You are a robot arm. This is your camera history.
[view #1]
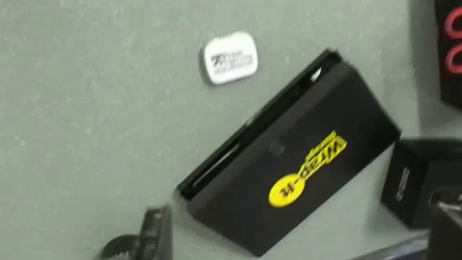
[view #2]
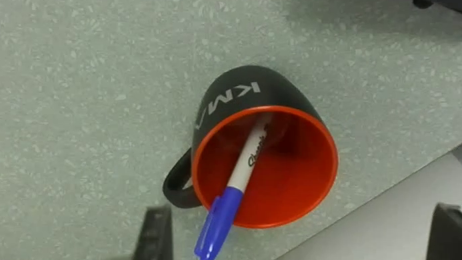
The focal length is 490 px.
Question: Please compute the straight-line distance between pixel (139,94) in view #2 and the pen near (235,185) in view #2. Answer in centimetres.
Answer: 10.6 centimeters

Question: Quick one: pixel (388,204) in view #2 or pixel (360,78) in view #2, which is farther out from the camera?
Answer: Pixel (388,204) in view #2

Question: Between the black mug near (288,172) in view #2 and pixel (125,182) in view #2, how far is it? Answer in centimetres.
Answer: 13.6 centimeters

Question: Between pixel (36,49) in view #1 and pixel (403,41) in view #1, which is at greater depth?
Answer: Pixel (403,41) in view #1

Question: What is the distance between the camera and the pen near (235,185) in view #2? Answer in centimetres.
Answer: 30.8 centimeters

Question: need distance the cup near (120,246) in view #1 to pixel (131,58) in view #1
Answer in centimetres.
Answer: 23.6 centimeters

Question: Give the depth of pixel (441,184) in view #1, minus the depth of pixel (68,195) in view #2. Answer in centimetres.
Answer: 23.9 centimeters

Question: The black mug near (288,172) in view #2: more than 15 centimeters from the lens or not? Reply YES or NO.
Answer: YES

